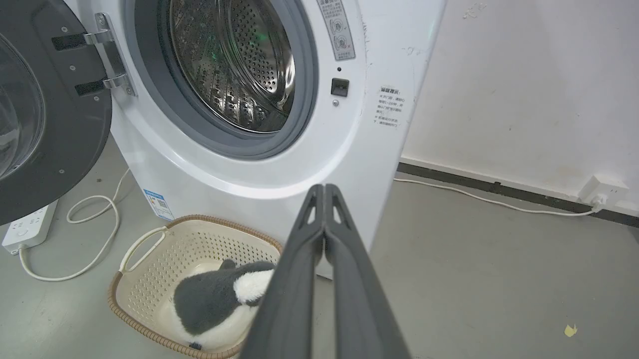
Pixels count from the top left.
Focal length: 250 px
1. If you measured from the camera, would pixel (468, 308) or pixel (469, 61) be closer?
pixel (468, 308)
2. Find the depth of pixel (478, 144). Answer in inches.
31.8
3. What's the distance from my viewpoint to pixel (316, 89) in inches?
13.4
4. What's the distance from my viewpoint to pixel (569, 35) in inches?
22.7
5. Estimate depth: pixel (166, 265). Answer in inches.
21.6
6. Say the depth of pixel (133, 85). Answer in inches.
17.7
